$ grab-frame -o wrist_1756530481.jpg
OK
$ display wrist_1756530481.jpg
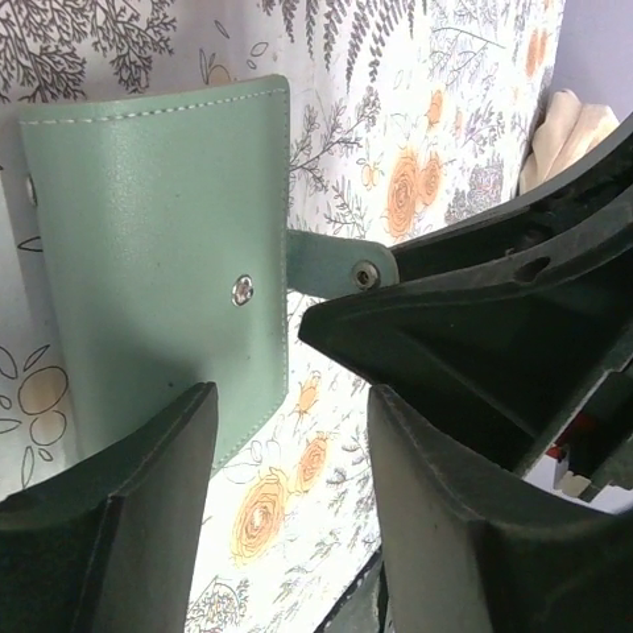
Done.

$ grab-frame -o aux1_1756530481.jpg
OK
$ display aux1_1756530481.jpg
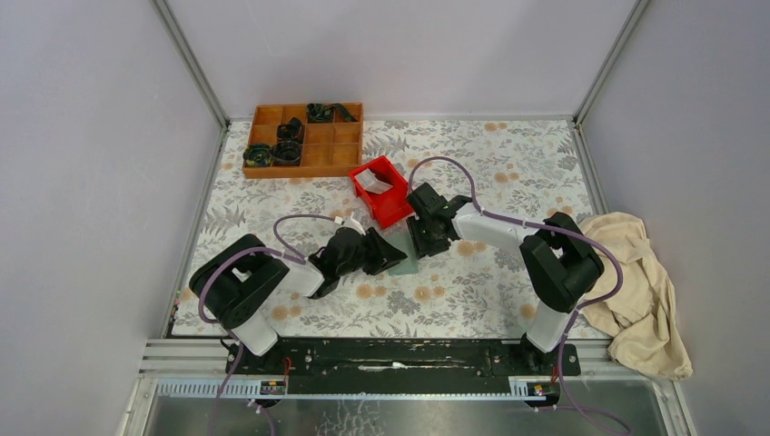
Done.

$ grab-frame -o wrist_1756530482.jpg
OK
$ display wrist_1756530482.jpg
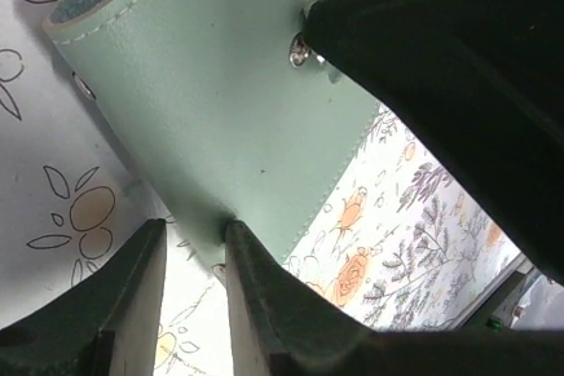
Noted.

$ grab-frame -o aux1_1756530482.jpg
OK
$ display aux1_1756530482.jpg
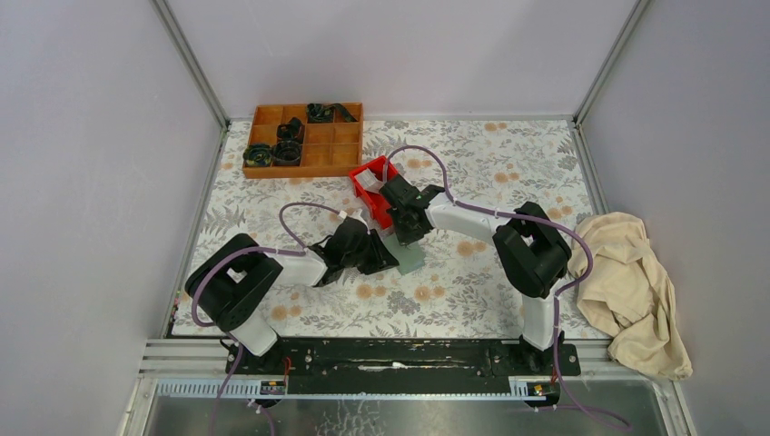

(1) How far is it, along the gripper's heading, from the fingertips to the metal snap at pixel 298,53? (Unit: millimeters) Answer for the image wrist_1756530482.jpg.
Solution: 33
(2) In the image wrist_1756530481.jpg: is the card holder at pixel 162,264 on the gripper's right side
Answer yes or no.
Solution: no
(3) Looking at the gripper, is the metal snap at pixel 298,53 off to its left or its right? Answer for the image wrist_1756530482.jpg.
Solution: right
